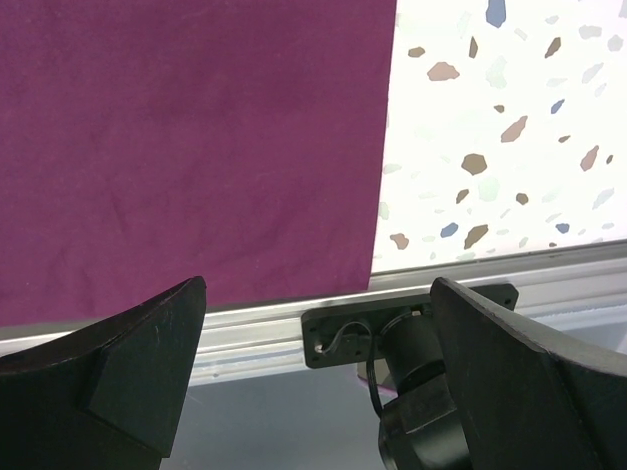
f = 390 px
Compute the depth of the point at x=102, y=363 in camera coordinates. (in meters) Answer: 0.080 m
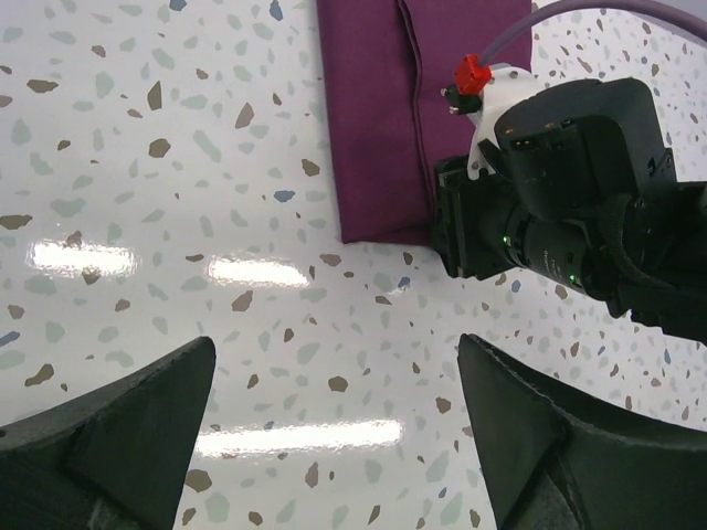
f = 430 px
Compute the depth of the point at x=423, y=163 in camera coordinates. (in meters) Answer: 0.424 m
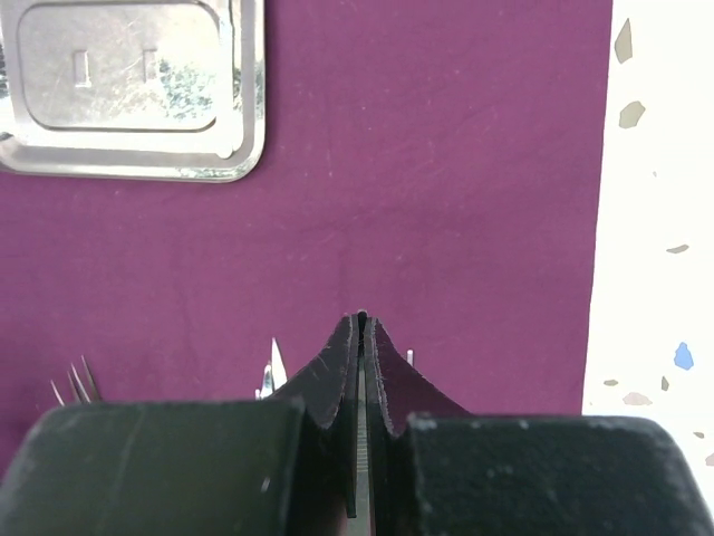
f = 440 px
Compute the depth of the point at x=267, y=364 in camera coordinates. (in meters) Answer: 0.360 m
